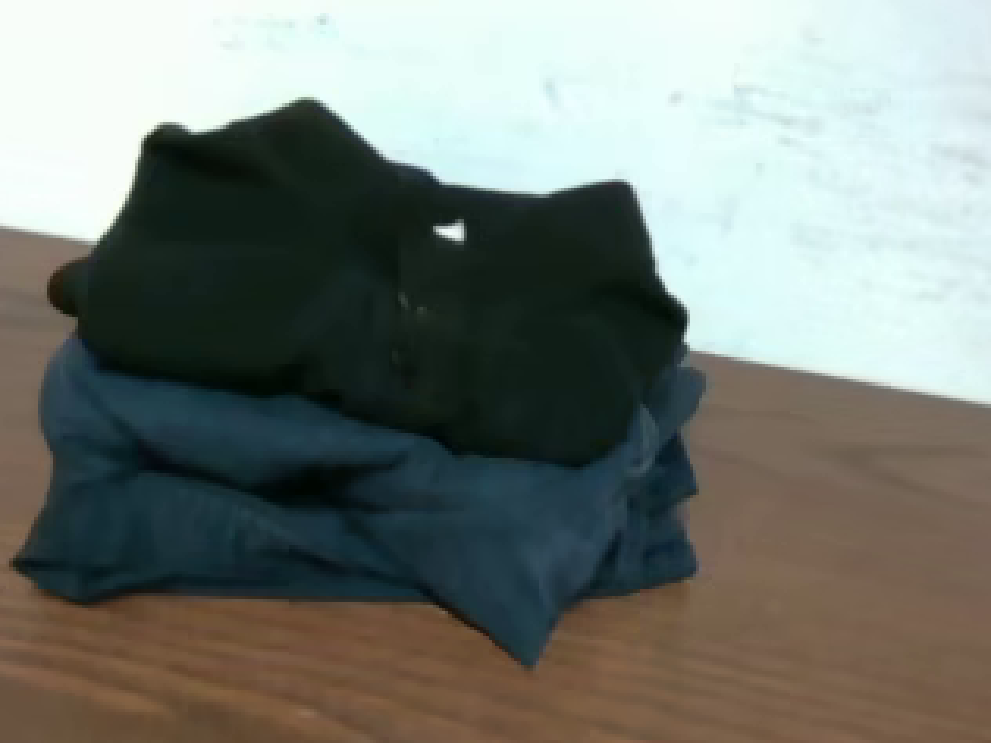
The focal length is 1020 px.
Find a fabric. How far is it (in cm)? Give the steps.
Location: (236, 496)
Edge pixels: (51, 491), (681, 517)
Span in pixels = sqrt((681 - 51)^2 + (517 - 491)^2) = 631 px
Physical span ≈ 23.3 cm
Depth = focal length * physical span / span in pixels = 1020 * 23.3 / 631 = 37.7 cm
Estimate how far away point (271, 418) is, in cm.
33.8
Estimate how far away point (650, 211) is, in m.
0.57
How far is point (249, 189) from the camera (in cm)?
38.2
